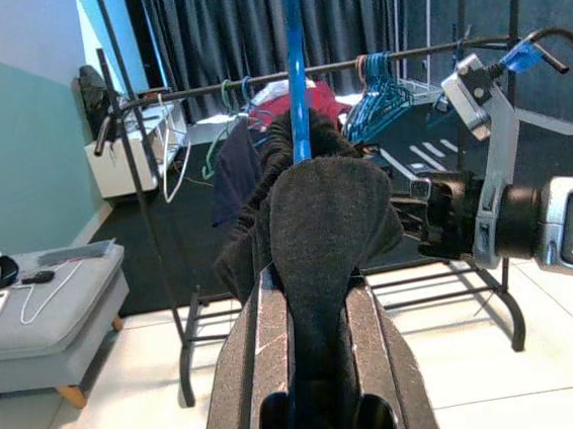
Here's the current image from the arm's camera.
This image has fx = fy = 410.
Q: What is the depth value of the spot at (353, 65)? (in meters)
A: around 1.006 metres
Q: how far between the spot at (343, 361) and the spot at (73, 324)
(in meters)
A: around 1.051 metres
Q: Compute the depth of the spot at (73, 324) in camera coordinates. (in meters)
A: around 0.959 metres
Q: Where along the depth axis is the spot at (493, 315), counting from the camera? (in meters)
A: around 1.256 metres
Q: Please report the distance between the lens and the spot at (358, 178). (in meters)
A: around 0.098 metres
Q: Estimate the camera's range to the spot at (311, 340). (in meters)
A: around 0.080 metres
